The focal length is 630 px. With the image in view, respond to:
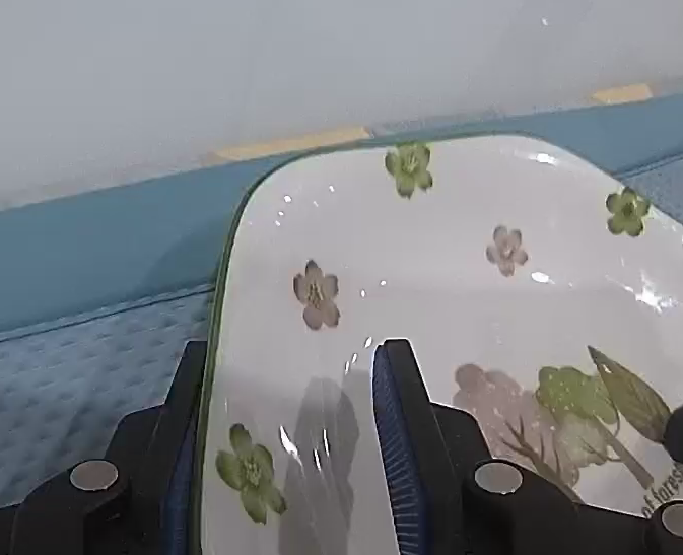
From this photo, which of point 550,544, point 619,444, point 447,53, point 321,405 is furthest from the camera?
point 447,53

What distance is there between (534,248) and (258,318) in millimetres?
98

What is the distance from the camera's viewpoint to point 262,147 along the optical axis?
0.190 metres

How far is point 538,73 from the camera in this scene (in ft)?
0.894

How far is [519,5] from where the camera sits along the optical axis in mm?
300

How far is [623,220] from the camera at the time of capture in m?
0.193

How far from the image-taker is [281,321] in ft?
0.434

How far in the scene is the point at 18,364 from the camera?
0.136 meters

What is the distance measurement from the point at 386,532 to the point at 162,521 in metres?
0.070

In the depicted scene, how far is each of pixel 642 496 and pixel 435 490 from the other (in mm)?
108

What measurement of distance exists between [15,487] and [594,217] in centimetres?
18.4

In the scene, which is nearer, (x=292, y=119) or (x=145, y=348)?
(x=145, y=348)

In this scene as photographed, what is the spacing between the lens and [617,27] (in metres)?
0.326

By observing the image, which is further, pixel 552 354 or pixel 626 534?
pixel 552 354

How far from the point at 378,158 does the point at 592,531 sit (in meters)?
0.112

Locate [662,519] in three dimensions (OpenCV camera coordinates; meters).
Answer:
(0.042, 0.033, 0.069)

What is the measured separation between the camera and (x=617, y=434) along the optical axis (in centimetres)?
16.6

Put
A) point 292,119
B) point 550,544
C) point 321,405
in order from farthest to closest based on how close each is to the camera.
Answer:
point 292,119
point 321,405
point 550,544

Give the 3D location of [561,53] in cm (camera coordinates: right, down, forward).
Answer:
(11.4, -11.1, 28.8)

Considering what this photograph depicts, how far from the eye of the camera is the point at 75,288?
149mm

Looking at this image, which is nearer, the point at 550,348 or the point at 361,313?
the point at 361,313

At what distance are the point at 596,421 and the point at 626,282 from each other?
5.1 cm

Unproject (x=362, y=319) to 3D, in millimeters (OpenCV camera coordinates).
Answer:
(5, 10, 152)
